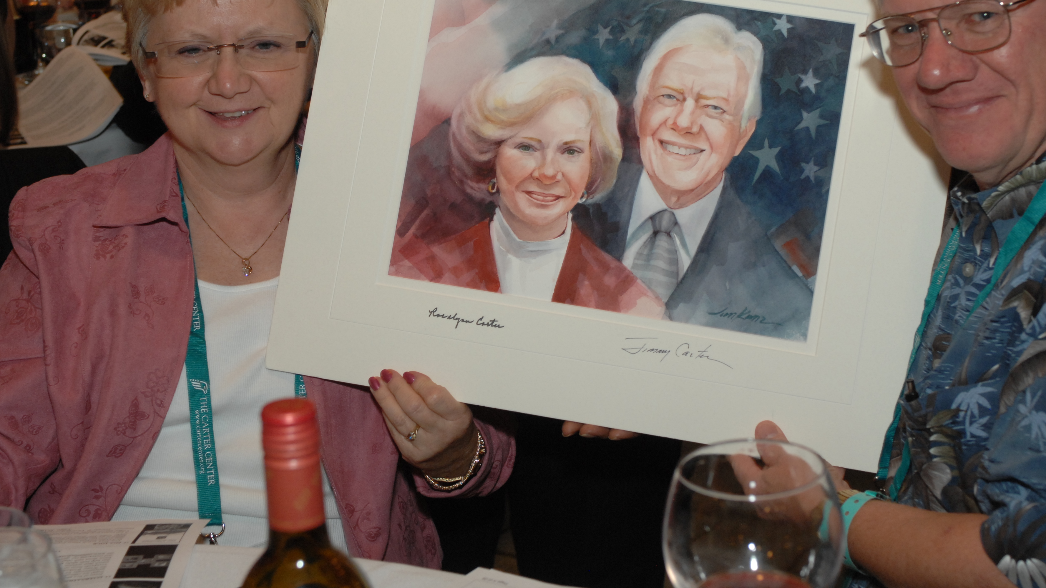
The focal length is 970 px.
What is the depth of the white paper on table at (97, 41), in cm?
401.2
